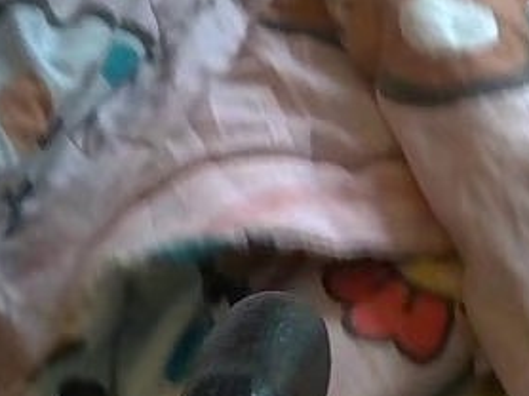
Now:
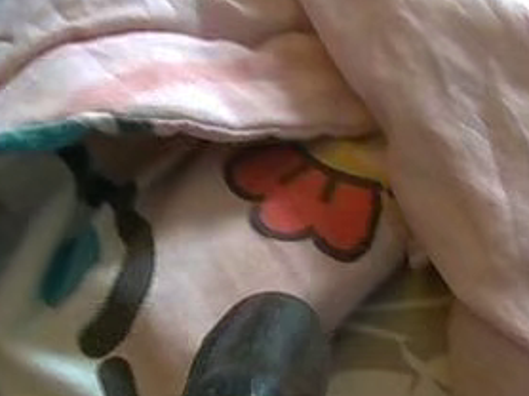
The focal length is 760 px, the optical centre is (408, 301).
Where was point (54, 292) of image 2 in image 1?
[177, 371]
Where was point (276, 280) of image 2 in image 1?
[362, 376]
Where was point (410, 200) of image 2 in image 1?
[480, 319]
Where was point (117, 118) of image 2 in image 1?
[247, 235]
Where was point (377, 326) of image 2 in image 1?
out of view
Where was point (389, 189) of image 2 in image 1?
[461, 305]
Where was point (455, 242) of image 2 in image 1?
[516, 359]
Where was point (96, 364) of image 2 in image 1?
out of view
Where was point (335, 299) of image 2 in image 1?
out of view
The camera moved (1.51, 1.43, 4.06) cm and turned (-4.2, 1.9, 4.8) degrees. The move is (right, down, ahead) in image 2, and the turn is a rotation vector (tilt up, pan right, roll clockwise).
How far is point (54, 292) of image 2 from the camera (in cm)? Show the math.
In image 1: (177, 371)
Lens distortion: small
Corrected for the turn = (177, 371) rotated by (4.2, -1.9, -4.8) degrees = (155, 336)
Shift in x = 155 - 54 = 101 px
Pixels from centre = 155 - 408 = -253 px
Depth = (focal length * move right - pixels from centre * move ahead) / shift = (760 * 1.51 - (-253) * 4.06) / 101 = (1147.6 - (-1027.18)) / 101 = 2174.78 / 101 = 21.5 cm
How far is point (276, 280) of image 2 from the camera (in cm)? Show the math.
In image 1: (362, 376)
Lens distortion: small
Corrected for the turn = (362, 376) rotated by (4.2, -1.9, -4.8) degrees = (341, 325)
Shift in x = 341 - 276 = 65 px
Pixels from centre = 341 - 408 = -67 px
Depth = (focal length * move right - pixels from centre * move ahead) / shift = (760 * 1.51 - (-67) * 4.06) / 65 = (1147.6 - (-272.02)) / 65 = 1419.62 / 65 = 21.8 cm
